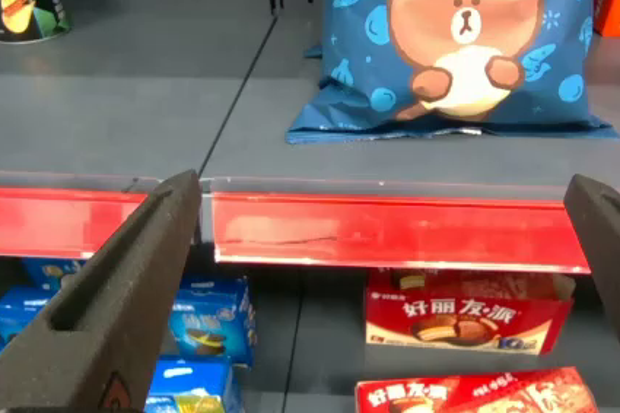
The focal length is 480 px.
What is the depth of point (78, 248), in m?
0.28
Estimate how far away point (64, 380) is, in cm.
6.7
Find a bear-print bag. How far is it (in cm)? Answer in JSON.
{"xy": [457, 25], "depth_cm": 28.2}
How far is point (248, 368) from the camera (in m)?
0.64
